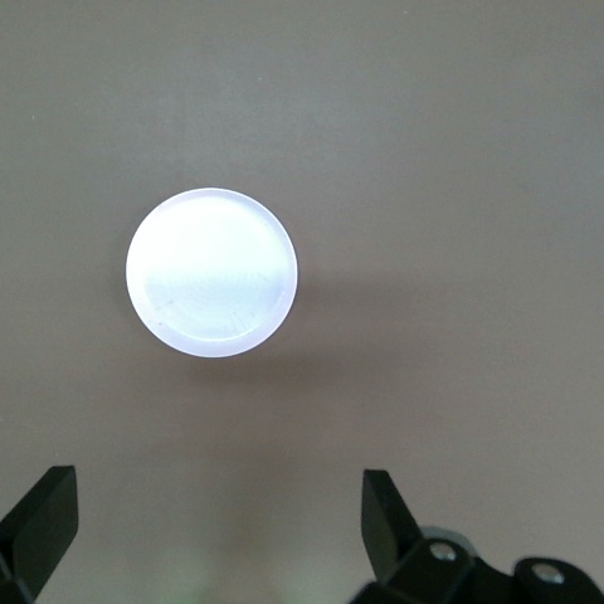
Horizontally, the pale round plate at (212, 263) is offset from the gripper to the left.
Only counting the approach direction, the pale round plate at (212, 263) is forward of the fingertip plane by 38.1 centimeters.
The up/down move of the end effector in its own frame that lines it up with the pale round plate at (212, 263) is 6.0 centimeters up.
